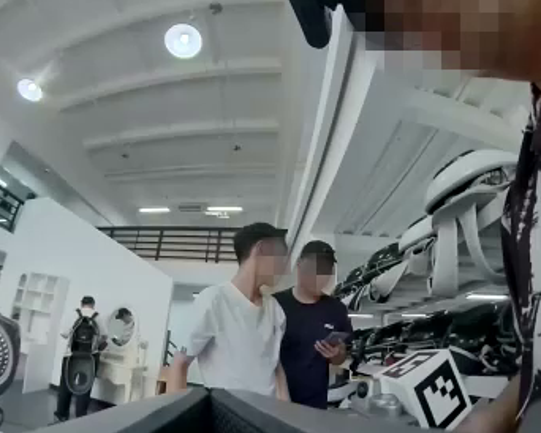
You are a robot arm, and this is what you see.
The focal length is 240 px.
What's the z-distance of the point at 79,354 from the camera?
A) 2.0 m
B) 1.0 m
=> A) 2.0 m
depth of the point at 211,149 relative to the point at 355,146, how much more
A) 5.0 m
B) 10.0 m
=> A) 5.0 m
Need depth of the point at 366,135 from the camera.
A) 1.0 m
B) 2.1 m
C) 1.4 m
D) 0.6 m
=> C) 1.4 m
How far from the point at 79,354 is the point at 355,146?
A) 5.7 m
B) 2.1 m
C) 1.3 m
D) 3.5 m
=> D) 3.5 m
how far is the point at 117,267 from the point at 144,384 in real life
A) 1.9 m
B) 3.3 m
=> A) 1.9 m
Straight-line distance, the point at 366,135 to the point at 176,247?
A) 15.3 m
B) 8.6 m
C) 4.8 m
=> C) 4.8 m
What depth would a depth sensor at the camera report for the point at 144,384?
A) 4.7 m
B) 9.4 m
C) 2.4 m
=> C) 2.4 m
